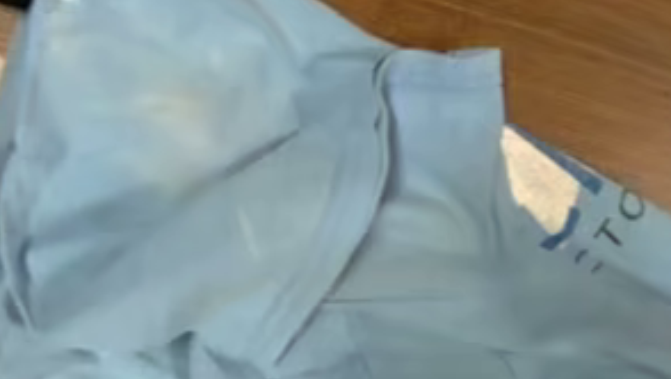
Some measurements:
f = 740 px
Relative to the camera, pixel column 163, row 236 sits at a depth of 28.5 cm.
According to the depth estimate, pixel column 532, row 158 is 32.8 cm from the camera.
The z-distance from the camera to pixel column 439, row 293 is 32.8 cm.
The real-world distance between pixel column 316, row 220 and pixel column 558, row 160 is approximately 11.6 cm.
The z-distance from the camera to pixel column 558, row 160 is 33.0 cm.
